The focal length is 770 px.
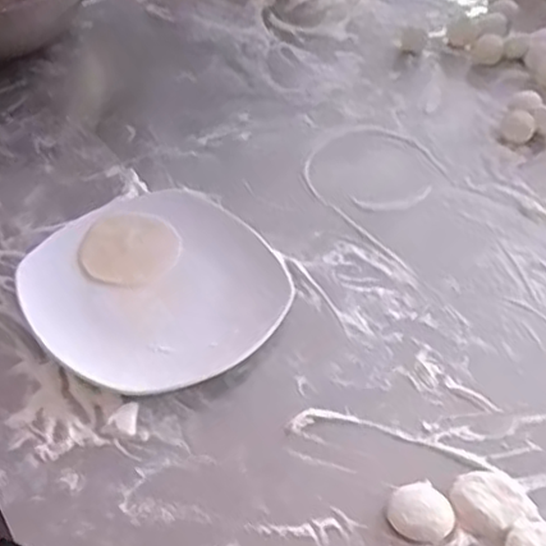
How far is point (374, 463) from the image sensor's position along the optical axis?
1.583ft

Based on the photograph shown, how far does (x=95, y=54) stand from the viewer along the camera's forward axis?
31.92 inches

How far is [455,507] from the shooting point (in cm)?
45.8

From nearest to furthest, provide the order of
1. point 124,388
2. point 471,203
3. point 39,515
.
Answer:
1. point 39,515
2. point 124,388
3. point 471,203

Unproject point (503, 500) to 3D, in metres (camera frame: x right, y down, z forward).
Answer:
(0.136, 0.136, 0.462)

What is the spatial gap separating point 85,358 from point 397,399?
0.693ft

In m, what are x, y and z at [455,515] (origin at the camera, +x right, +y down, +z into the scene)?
(0.107, 0.143, 0.454)

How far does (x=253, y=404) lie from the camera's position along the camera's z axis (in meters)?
0.509

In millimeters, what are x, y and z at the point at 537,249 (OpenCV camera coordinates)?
(202, -15, 627)

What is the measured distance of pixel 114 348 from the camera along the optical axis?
0.519 metres

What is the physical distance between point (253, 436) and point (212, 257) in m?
0.155

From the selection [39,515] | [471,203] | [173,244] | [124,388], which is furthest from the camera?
[471,203]

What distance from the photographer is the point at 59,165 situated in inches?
26.33

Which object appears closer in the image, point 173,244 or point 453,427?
point 453,427

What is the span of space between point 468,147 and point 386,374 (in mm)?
274

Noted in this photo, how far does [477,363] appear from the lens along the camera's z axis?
545mm

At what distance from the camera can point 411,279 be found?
60.1cm

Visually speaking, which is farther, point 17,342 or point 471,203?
point 471,203

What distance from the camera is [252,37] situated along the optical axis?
82.5cm

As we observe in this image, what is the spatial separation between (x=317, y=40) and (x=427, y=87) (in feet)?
0.419

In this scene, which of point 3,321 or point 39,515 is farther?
point 3,321

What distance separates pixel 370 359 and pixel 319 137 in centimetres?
25.2

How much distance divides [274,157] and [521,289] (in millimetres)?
233
